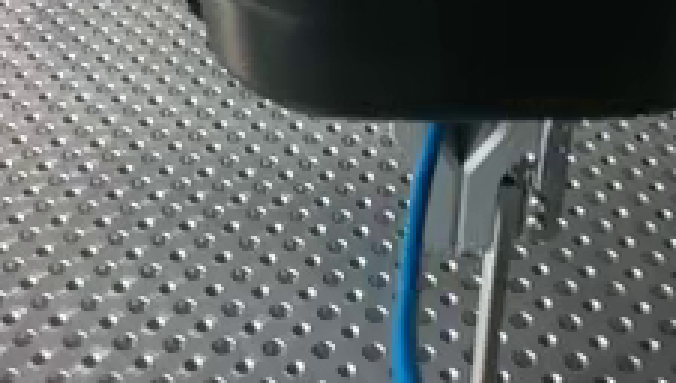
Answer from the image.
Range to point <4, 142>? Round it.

The distance from the camera to point <4, 142> is 48 cm.

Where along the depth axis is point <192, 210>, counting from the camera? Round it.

From where the picture was taken, point <192, 210> is about 43 cm away.

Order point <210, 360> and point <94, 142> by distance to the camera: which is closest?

In this photo, of point <210, 360> and point <94, 142>, the one closer to the camera is point <210, 360>.

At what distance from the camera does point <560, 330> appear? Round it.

The range from the camera to point <560, 330> is 37 cm.

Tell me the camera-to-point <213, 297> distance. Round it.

From where the picture was taken, point <213, 297> is about 39 cm away.

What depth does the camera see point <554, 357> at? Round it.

The depth of point <554, 357> is 36 cm.

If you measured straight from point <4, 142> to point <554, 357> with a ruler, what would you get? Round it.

The estimated distance from point <554, 357> to point <4, 142> is 30 cm.

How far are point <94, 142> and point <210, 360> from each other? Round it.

From point <94, 142> to point <210, 360> it is 17 cm.

